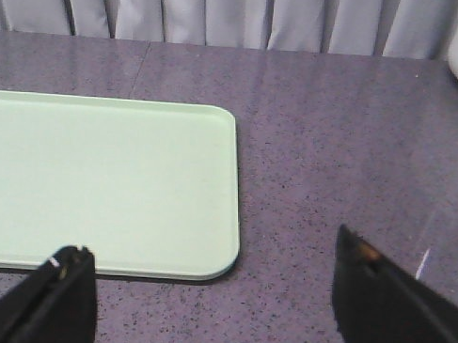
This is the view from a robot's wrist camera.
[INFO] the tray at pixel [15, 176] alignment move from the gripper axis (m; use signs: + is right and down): (-0.185, 0.111)
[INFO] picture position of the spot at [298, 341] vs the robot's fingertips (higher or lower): lower
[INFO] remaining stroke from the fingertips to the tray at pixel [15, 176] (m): 0.312
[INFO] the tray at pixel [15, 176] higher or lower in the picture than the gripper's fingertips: higher
